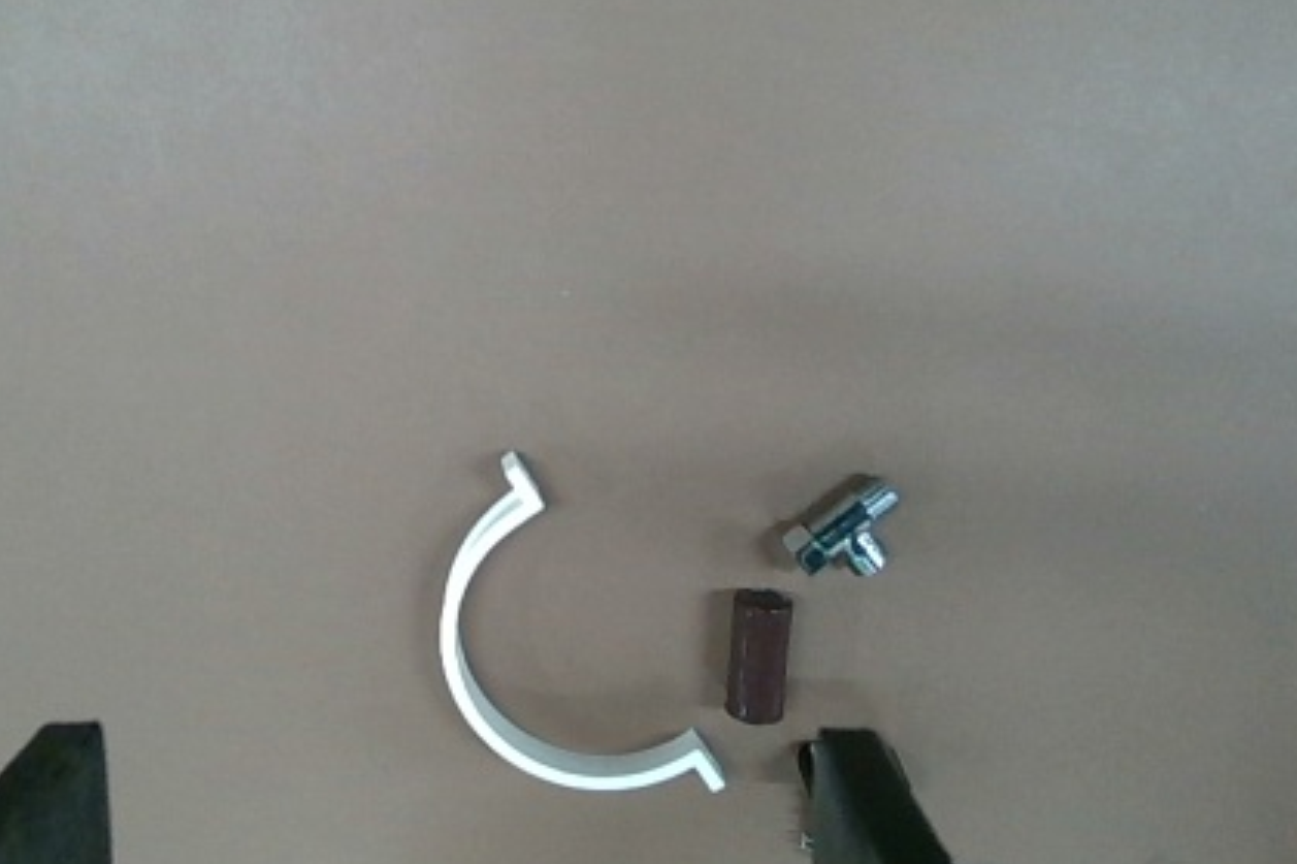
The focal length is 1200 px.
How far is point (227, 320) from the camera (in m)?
0.58
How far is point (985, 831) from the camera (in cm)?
63.2
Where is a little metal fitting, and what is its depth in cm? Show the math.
Location: (840, 537)
Endpoints: (807, 571), (900, 498)
Size in pixels = √((900 − 807)² + (571 − 498)²) = 118 px
True size ≈ 5.8 cm
Distance = focal length × true size / size in pixels = 1200 × 5.8 / 118 = 59.0 cm
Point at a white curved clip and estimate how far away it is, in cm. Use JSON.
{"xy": [571, 769], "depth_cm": 60.3}
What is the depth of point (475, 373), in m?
0.59
